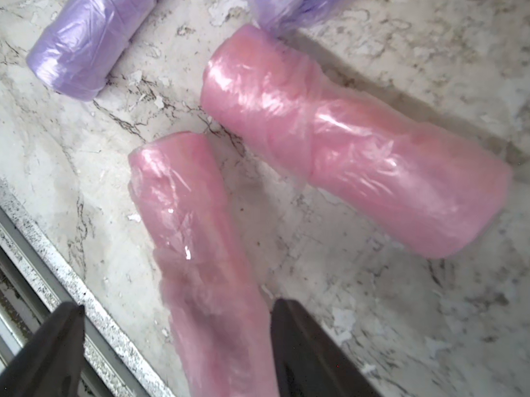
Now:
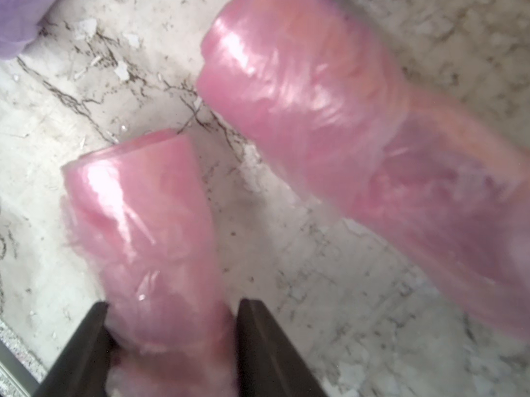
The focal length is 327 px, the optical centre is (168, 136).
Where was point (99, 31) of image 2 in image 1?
[143, 78]
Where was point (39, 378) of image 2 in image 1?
[110, 339]
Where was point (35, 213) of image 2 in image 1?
[106, 204]
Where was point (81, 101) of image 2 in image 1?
[133, 125]
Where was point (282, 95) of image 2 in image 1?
[245, 101]
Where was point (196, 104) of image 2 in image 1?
[209, 119]
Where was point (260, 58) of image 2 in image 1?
[230, 80]
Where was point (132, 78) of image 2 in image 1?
[166, 106]
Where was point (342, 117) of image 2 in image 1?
[281, 110]
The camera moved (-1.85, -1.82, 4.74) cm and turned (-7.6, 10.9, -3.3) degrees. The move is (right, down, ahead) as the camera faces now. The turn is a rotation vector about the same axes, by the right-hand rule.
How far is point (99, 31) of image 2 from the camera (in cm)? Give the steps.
In image 1: (143, 78)
Lens distortion: small, but non-square pixels can throw off triangulation
Depth by eye ≈ 11.0 cm
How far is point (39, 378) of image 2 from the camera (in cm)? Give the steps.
In image 1: (110, 339)
Lens distortion: small, but non-square pixels can throw off triangulation
Depth by eye ≈ 14.3 cm
